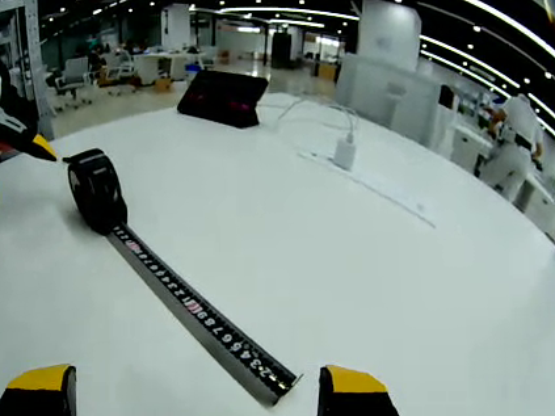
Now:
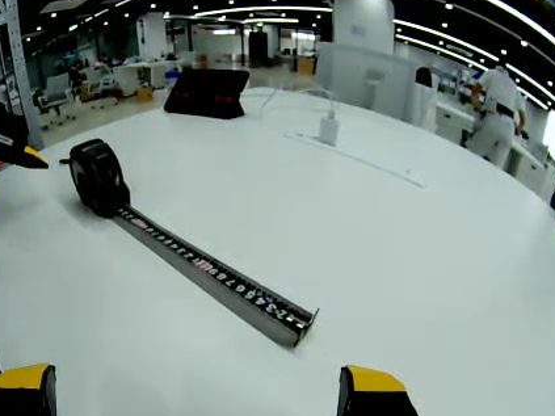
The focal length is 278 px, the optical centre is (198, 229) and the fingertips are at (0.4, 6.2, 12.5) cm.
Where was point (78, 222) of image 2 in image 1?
[73, 234]
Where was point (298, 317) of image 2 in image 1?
[281, 378]
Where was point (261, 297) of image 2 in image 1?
[247, 350]
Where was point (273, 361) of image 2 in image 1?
[252, 415]
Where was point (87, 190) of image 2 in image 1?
[83, 203]
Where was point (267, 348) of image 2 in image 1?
[247, 402]
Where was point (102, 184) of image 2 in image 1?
[99, 198]
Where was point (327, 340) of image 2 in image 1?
[306, 398]
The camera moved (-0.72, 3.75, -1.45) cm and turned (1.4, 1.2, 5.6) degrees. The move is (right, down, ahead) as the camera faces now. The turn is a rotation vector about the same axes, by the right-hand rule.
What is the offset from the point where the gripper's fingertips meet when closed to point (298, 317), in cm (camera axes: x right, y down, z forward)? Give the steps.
Match in image 1: (281, 378)
Lens distortion: too large to triangulate
Depth ≈ 17.9 cm
Right of the camera ≈ 7.0 cm
Down from the camera ≈ 6.1 cm
Offset = (right, down, depth) − fingertips = (7.0, 6.1, 17.9) − (0.4, 6.2, 12.5) = (6.6, -0.1, 5.4) cm
Between the fingers? no
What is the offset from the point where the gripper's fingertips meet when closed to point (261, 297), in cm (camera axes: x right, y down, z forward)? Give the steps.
Match in image 1: (247, 350)
Lens distortion: too large to triangulate
Depth ≈ 19.9 cm
Right of the camera ≈ 4.7 cm
Down from the camera ≈ 5.0 cm
Offset = (right, down, depth) − fingertips = (4.7, 5.0, 19.9) − (0.4, 6.2, 12.5) = (4.3, -1.2, 7.4) cm
Between the fingers? no
